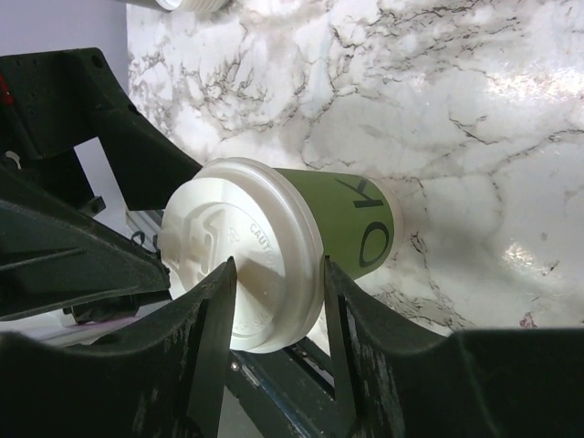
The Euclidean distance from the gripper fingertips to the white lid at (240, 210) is 29 millimetres.
